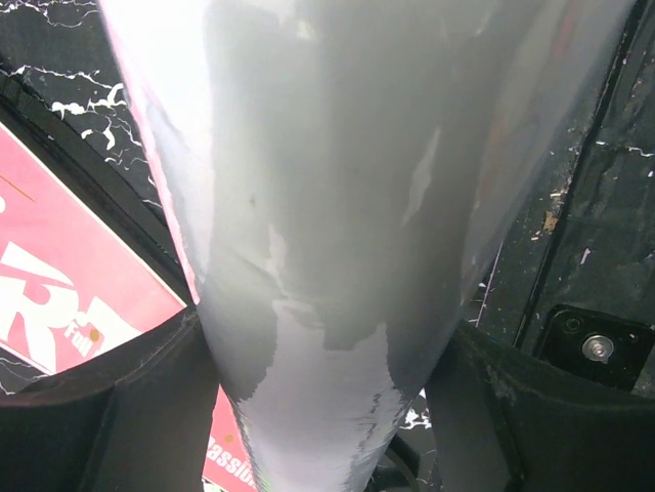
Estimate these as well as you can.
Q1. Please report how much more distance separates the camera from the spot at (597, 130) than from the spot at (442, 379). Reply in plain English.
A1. 168 mm farther.

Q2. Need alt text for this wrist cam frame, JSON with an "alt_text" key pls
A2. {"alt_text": "Close-up of a shiny grey object between two black gripper fingers, with a pink printed item and worn black surfaces behind it"}

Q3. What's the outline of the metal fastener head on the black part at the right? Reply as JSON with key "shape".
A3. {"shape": "round"}

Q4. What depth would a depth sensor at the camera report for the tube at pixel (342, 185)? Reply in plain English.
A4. Roughly 53 mm.

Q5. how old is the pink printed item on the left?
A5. Can't tell its age from a photo.

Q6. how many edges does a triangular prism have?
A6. A triangular prism has 9 edges.

